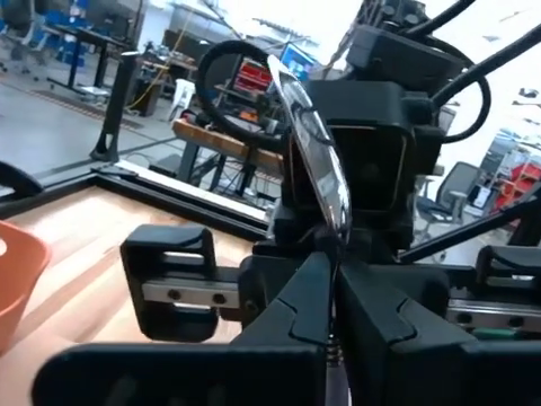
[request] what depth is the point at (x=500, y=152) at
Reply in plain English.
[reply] From the lens, the point at (x=500, y=152) is about 4108 millimeters away.
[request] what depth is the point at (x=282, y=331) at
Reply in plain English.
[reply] From the lens, the point at (x=282, y=331) is about 61 millimeters away.
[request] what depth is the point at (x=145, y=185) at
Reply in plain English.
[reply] From the lens, the point at (x=145, y=185) is about 686 millimeters away.
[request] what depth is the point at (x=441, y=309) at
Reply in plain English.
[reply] From the lens, the point at (x=441, y=309) is about 128 millimeters away.
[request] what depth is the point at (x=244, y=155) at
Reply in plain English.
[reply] From the lens, the point at (x=244, y=155) is about 1646 millimeters away.
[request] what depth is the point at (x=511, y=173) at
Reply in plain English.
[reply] From the lens, the point at (x=511, y=173) is about 4092 millimeters away.
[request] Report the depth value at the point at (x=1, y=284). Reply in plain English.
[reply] The distance between the lens and the point at (x=1, y=284) is 301 millimeters.
